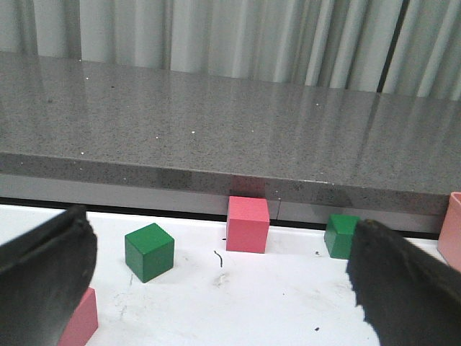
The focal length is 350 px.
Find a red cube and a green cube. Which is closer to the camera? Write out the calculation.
Red cube: pixel (248, 213), depth ≈ 52.5 cm
Green cube: pixel (149, 246), depth ≈ 45.7 cm
Comparison: 45.7 < 52.5
Closer: green cube
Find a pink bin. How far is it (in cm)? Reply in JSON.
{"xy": [449, 246], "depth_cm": 55.2}
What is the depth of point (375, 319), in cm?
8.9
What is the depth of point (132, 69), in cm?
107.2
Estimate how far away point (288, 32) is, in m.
1.065
